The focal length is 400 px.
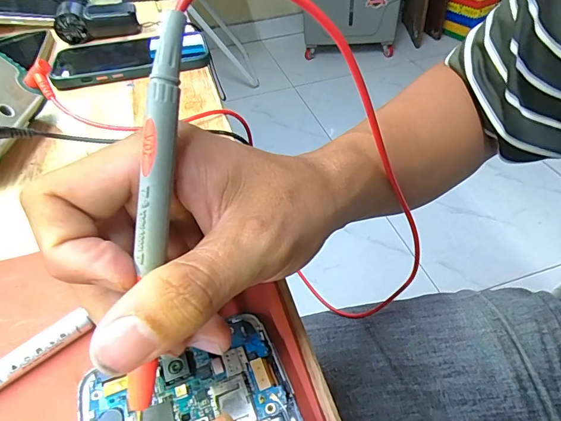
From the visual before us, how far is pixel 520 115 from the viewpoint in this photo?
281mm

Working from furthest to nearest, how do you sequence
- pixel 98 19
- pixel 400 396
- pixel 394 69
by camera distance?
pixel 394 69 → pixel 98 19 → pixel 400 396

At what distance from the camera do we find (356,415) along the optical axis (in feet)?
1.051

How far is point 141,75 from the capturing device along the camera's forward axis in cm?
38.3

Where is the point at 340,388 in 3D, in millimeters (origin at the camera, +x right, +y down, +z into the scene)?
(49, 145, 327)

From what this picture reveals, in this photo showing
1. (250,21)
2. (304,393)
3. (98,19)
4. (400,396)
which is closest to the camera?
(304,393)

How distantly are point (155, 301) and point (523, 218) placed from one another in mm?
1319

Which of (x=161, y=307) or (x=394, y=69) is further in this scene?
(x=394, y=69)

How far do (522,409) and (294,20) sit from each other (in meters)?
2.544

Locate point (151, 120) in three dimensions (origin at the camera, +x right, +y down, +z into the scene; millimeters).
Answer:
(-40, -28, 123)

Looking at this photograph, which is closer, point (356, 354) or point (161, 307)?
point (161, 307)

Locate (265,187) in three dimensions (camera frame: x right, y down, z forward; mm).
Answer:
(-5, -9, 149)

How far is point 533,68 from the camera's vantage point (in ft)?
0.864

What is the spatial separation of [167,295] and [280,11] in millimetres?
2538

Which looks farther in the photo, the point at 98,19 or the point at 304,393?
the point at 98,19

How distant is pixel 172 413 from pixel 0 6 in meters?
0.575

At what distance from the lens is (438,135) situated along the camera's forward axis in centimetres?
27.0

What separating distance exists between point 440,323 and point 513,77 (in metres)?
0.205

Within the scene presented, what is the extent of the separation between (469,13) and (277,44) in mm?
1025

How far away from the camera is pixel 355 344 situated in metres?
0.346

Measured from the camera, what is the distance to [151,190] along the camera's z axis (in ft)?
0.411

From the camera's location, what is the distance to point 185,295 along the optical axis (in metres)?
0.118

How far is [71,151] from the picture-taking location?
30.5 centimetres
